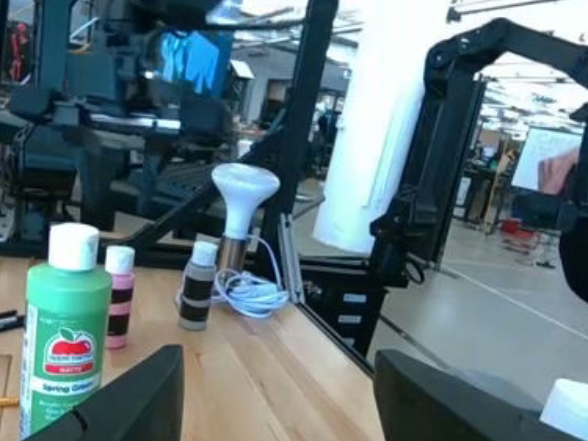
1. how far forward along the tool axis is the green bottle at (65, 346) relative to the finger tips
Use centimeters. Format: JSON
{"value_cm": 17.0}
2. The green bottle at (65, 346), left or right of the fingertips, and how much, in centimeters? Format: JSON Use signs: + is right.
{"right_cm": -11.1}
